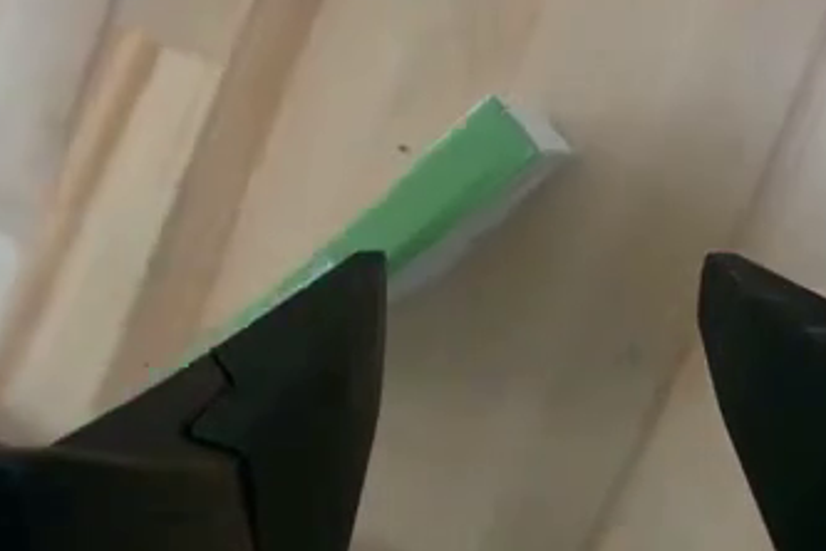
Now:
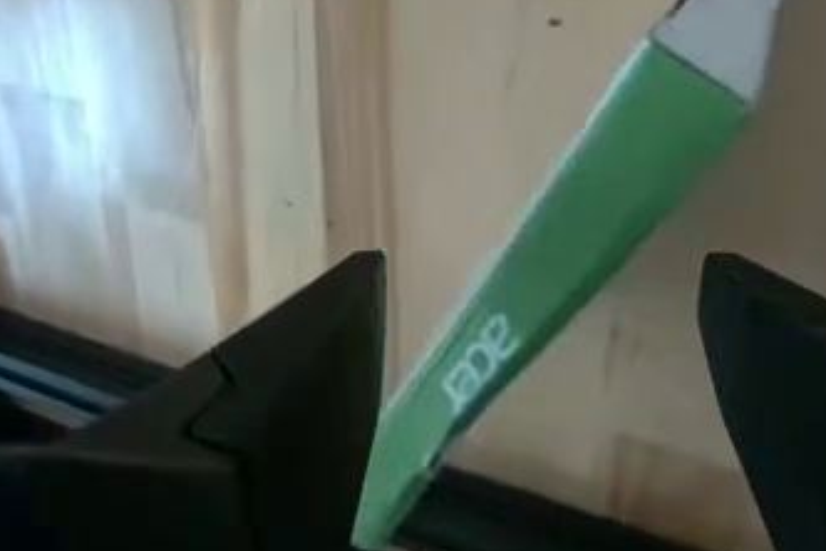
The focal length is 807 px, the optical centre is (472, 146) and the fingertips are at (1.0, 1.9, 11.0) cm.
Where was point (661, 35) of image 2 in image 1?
[497, 95]
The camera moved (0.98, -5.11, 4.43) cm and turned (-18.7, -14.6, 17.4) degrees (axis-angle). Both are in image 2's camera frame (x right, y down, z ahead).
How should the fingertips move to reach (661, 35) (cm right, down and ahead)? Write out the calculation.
In image 1: (497, 95)
Lens distortion: small
Corrected for the turn = (497, 95) rotated by (18.7, 14.6, -17.4) degrees = (656, -230)
Parallax in y = -230 - 35 = -265 px
Pixels from centre = -230 - 146 = -376 px
Depth = (focal length * move down - pixels from centre * move ahead) / parallax = (807 * (-5.11) - (-376) * 4.43) / (-265) = (-4123.77 - (-1665.68)) / (-265) = -2458.09 / (-265) = 9.3 cm
Right of the camera = (x - centre x) * depth / focal length = (661 - 472) * 9.3 / 807 = 2.2 cm
Down from the camera = (y - centre y) * depth / focal length = (35 - 146) * 9.3 / 807 = -1.3 cm
From the fingertips = (right, down, depth) - fingertips = (2.2, -1.3, 9.3) - (1.0, 1.9, 11.0) = (1.2, -3.2, -1.7) cm
Between the fingers? no
